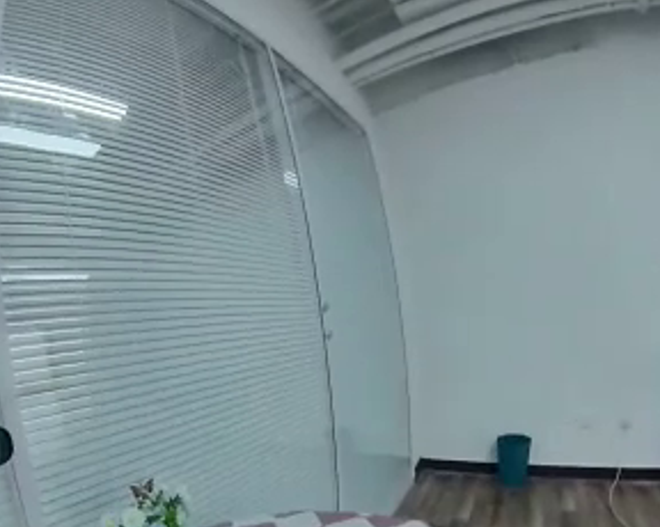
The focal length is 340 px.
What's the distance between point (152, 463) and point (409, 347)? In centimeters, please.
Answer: 208.8 cm
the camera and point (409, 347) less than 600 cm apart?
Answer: Yes
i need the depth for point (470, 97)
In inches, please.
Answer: 99.5 in
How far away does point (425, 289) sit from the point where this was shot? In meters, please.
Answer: 2.480 m
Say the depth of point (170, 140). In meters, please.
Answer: 0.901 m
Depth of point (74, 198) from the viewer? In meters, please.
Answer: 0.601 m
